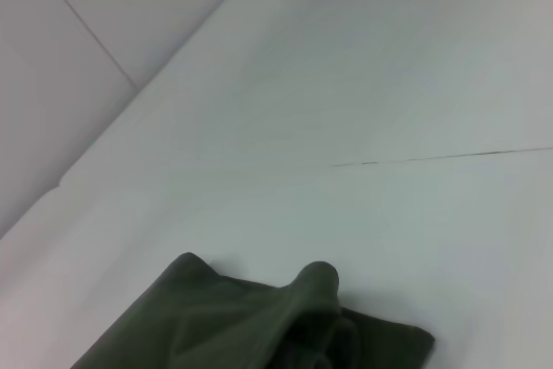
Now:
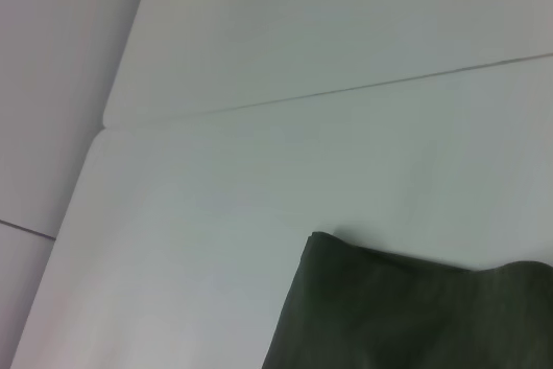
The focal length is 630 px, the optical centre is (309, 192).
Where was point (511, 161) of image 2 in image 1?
[345, 220]
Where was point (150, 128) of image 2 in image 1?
[95, 186]
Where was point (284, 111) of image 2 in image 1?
[203, 180]
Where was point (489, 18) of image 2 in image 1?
[366, 132]
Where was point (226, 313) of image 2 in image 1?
[91, 321]
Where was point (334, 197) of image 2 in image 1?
[214, 239]
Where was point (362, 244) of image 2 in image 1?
[220, 271]
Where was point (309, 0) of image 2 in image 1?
[253, 111]
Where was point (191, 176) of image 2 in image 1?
[111, 221]
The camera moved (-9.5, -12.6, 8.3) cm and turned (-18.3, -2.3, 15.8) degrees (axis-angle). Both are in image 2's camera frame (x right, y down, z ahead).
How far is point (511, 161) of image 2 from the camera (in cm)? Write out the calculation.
In image 1: (345, 220)
Lens distortion: small
Corrected for the turn = (345, 220) rotated by (18.3, 2.3, -15.8) degrees = (350, 1)
Disparity in x = 350 - 511 = -161 px
Pixels from centre = 350 - 309 = 41 px
Depth = (focal length * move right - pixels from centre * move ahead) / disparity = (630 * (-9.5) - 41 * 8.3) / (-161) = (-5985 - 340.3) / (-161) = -6325.3 / (-161) = 39.3 cm
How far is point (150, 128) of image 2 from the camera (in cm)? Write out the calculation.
In image 1: (95, 186)
Lens distortion: small
Corrected for the turn = (95, 186) rotated by (18.3, 2.3, -15.8) degrees = (93, 40)
Disparity in y = 40 - 128 = -88 px
Pixels from centre = 40 - 192 = -152 px
Depth = (focal length * move down - pixels from centre * move ahead) / disparity = (630 * (-12.6) - (-152) * 8.3) / (-88) = (-7938 - (-1261.6)) / (-88) = -6676.4 / (-88) = 75.9 cm
